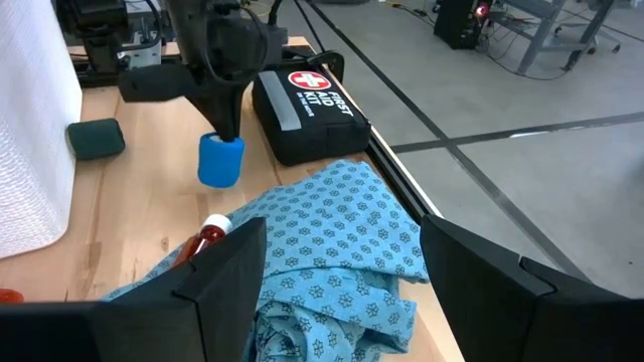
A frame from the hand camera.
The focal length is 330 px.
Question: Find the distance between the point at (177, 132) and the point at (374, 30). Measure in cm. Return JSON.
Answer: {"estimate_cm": 340.1}

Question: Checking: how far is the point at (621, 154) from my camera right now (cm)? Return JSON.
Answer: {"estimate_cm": 208.1}

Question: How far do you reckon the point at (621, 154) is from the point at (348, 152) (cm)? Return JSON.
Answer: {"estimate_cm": 249.4}

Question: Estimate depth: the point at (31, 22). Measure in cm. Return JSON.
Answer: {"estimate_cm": 35.0}

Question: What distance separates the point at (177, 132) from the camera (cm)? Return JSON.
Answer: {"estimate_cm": 48.4}

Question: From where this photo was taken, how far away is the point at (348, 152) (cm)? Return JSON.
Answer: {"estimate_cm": 46.1}

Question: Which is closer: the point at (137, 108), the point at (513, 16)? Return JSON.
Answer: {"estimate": "point at (137, 108)"}

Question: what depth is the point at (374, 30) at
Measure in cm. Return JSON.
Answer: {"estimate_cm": 343.6}

